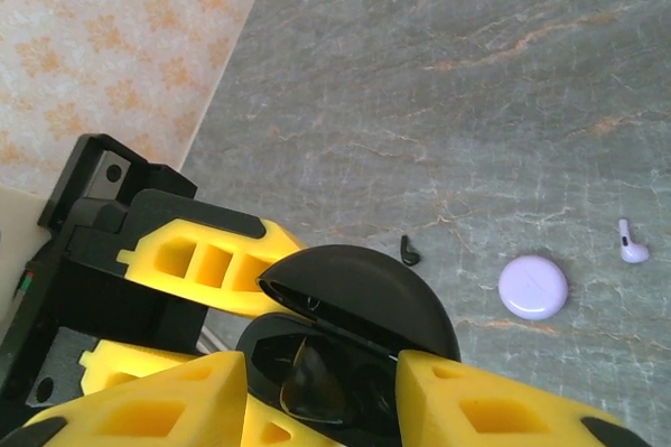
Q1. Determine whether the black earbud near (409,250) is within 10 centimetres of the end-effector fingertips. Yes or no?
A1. no

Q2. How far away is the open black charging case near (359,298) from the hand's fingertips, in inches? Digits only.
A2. 0.7

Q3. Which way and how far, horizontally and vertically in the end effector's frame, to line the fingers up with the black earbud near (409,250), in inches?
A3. 3.4 to the right, 6.1 down

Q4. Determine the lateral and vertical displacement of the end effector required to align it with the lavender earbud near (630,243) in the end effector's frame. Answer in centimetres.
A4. 22.1 to the right, 8.7 down

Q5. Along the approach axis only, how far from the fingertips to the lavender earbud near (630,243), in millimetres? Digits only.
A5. 197

